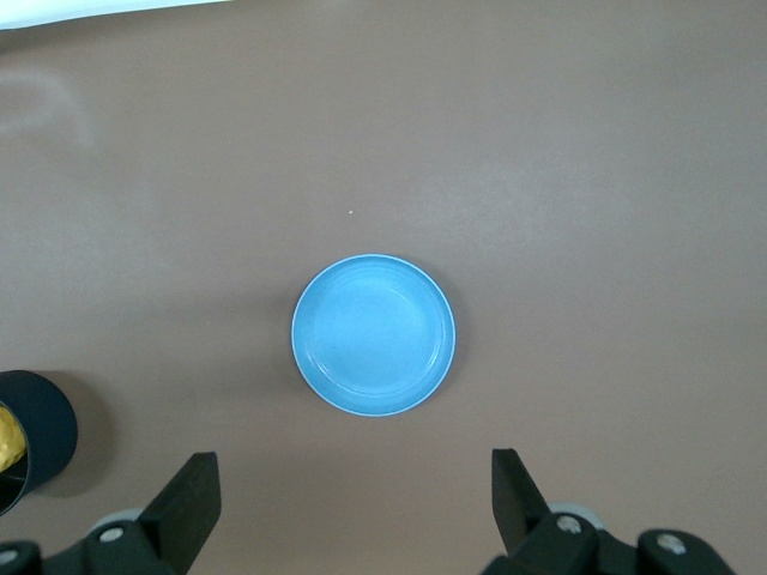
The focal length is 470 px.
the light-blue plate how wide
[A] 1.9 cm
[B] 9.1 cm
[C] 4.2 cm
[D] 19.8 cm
[D]
